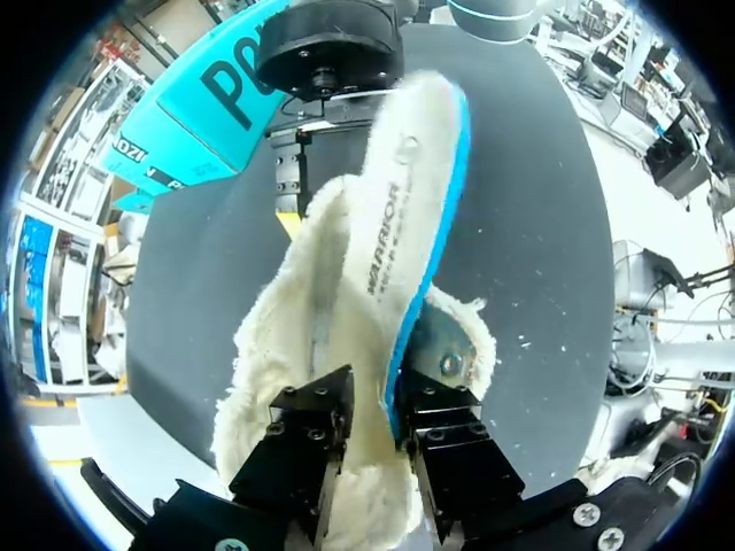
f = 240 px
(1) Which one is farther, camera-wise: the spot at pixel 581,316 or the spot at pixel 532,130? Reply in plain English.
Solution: In this photo, of the spot at pixel 581,316 and the spot at pixel 532,130, the more distant one is the spot at pixel 532,130.
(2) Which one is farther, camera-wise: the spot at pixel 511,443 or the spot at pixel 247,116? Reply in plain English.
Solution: In this photo, of the spot at pixel 511,443 and the spot at pixel 247,116, the more distant one is the spot at pixel 247,116.
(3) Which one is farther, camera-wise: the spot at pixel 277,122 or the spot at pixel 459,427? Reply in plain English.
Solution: In this photo, of the spot at pixel 277,122 and the spot at pixel 459,427, the more distant one is the spot at pixel 277,122.
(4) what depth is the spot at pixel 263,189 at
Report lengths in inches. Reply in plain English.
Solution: Looking through the camera, the spot at pixel 263,189 is about 8.7 in away.
